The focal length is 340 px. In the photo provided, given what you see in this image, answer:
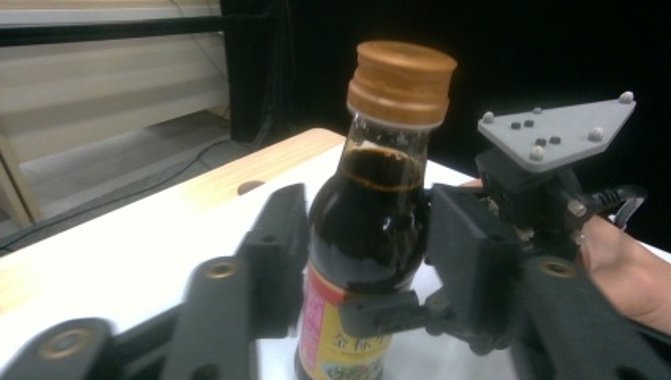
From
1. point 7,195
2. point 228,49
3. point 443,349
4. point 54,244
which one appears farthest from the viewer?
point 228,49

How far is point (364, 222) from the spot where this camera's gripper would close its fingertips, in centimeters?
4.2

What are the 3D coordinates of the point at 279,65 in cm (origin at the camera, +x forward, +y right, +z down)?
(132.7, -21.8, -48.2)

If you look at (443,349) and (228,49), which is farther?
(228,49)

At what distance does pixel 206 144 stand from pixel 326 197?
187.9 cm

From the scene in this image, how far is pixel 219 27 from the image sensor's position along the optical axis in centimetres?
116.5

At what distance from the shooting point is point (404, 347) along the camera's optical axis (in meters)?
0.292

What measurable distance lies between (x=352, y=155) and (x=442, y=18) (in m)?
0.855

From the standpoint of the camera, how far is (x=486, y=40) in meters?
0.795

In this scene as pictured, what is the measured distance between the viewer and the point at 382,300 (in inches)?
6.53

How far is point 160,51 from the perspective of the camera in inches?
56.14

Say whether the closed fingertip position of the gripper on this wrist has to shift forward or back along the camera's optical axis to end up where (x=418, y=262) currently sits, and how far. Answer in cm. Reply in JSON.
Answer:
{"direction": "forward", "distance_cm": 5.5}

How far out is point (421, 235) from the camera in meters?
0.165

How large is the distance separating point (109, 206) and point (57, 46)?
600mm

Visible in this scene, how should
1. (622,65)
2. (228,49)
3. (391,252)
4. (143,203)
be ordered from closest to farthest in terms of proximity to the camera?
(391,252) < (143,203) < (622,65) < (228,49)

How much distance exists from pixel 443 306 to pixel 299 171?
373 millimetres

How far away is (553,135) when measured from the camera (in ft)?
0.531

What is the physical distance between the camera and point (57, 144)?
1.227 metres

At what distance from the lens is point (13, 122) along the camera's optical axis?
1103 millimetres

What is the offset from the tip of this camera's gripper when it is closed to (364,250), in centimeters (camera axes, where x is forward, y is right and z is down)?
(4.3, 0.4, 2.0)

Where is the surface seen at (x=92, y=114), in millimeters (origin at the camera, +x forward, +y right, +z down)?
(1292, -922, -287)

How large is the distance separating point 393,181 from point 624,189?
11.0 cm

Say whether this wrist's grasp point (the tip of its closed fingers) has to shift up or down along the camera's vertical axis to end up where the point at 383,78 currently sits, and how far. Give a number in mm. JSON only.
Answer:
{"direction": "up", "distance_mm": 48}

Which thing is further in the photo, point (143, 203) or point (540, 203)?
point (143, 203)

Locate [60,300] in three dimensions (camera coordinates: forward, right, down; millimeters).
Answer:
(290, -234, 93)

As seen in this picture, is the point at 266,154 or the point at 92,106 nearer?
the point at 266,154

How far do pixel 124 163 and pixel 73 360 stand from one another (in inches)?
73.94
